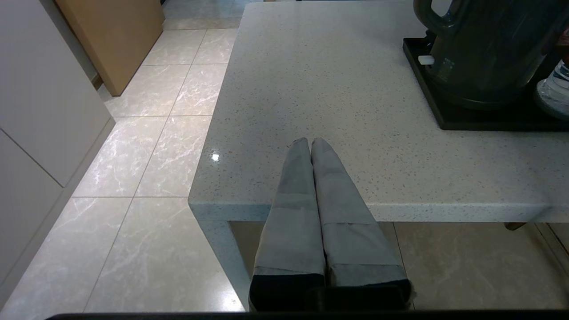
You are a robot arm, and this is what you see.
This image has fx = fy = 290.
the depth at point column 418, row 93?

Estimated at 18.3 inches.

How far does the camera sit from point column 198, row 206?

13.6 inches, roughly.

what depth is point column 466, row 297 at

Somewhere near 39.1 inches.

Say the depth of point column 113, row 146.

That's 63.8 inches.

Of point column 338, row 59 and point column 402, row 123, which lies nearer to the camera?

Point column 402, row 123, by the look of it.

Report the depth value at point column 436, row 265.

42.1 inches from the camera.

